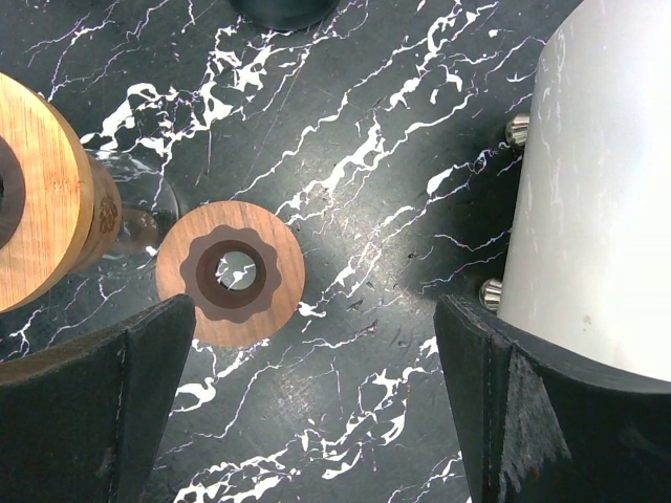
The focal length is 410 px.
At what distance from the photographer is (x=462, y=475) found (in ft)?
1.075

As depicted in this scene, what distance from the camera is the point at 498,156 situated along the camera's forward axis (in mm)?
319

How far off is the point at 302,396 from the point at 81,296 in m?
0.179

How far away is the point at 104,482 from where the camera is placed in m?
0.088

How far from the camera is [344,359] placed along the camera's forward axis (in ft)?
1.037

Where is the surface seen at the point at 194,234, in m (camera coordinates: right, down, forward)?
(-0.095, -0.014, 0.277)

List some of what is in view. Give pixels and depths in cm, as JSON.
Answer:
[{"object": "white kettle", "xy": [604, 189], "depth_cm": 16.2}]

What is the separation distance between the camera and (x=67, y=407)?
0.247 feet

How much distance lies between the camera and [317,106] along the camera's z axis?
30.6 cm

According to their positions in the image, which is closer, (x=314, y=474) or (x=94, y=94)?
(x=94, y=94)

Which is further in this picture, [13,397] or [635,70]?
[635,70]

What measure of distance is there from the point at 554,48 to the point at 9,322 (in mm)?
395

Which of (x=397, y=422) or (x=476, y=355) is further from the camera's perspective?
(x=397, y=422)

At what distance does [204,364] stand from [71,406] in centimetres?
24.3

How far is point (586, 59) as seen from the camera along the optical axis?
0.608 feet

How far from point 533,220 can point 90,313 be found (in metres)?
0.301

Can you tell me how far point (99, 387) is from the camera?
0.280ft

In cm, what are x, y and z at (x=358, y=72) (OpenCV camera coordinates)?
(1.6, -13.7, 30.8)
